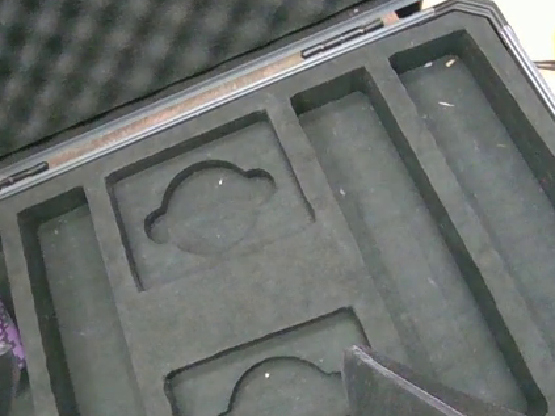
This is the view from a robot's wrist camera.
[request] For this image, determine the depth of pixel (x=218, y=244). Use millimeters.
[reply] 292 mm
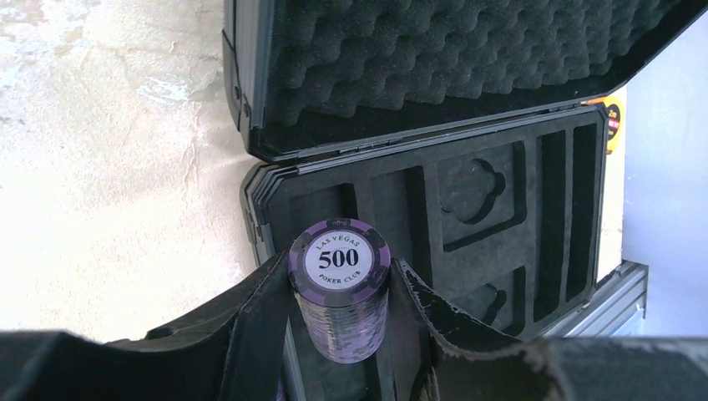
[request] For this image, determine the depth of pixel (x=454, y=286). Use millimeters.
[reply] 268 mm
